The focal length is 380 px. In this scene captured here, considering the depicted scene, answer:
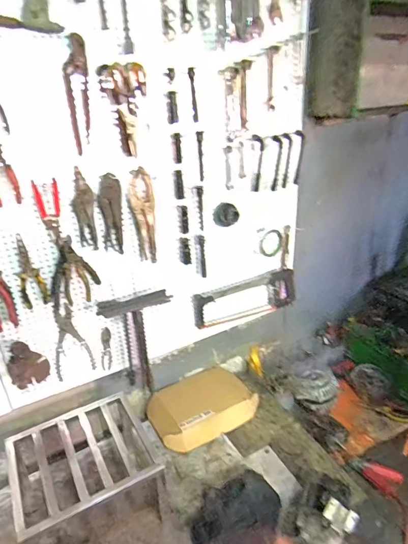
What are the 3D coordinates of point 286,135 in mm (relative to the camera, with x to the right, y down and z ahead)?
(235, -390, 1086)

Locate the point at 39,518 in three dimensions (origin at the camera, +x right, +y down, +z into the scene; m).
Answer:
(-0.459, 0.690, 1.065)

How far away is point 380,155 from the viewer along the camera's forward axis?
1.44 m

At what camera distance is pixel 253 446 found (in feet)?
4.15

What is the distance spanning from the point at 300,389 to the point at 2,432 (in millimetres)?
994

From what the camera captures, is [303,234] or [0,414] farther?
[303,234]

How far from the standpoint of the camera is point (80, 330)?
3.508 feet

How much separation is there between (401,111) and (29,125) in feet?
3.63

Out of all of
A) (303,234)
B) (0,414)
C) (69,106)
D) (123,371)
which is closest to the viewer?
(69,106)

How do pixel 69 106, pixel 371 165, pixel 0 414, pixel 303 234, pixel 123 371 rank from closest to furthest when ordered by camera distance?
pixel 69 106 → pixel 0 414 → pixel 123 371 → pixel 371 165 → pixel 303 234

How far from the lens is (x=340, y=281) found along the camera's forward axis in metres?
1.71

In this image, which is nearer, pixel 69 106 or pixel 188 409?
pixel 69 106

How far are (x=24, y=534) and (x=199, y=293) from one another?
2.437 ft

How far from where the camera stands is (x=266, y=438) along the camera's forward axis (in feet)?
4.19

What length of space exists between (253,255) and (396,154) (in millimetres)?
716

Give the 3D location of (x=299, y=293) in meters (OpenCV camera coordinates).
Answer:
(0.452, 0.102, 1.795)

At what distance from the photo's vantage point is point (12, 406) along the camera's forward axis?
1.06 meters

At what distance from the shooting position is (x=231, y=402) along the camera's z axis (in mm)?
1318

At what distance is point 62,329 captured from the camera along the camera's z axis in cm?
104.5

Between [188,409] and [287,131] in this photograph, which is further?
[188,409]

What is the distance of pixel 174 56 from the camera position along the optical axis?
883 mm

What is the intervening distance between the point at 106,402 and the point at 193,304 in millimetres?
395

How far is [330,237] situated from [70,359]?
3.714 feet
